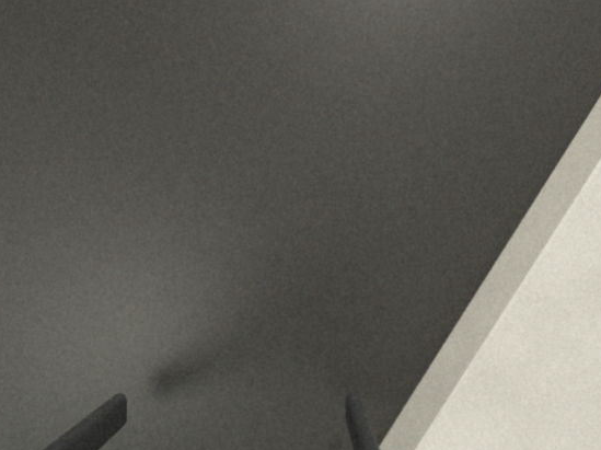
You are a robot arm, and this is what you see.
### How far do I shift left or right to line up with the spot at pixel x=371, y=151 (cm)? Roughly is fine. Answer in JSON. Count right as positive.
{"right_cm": 5}

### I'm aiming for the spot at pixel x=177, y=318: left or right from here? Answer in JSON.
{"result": "left"}

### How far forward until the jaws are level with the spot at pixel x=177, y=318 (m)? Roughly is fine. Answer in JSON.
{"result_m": 0.01}

